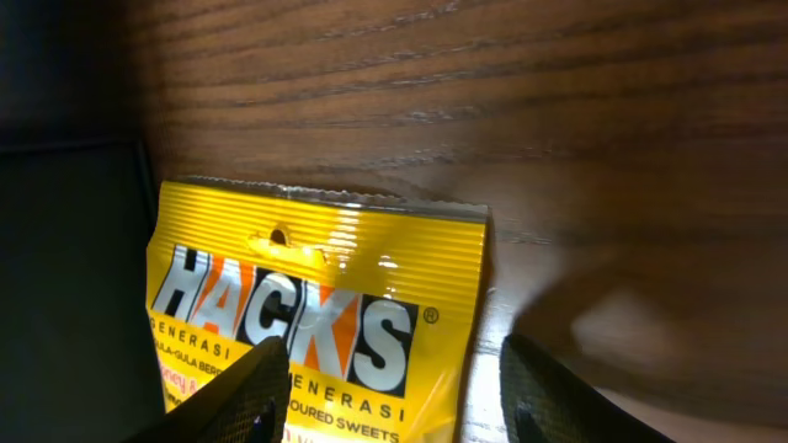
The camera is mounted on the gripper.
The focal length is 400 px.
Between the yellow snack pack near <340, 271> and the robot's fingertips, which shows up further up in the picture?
the yellow snack pack near <340, 271>

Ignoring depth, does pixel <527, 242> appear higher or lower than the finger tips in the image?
higher

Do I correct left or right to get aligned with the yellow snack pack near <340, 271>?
left

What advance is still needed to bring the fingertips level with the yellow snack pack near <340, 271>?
1.3 cm

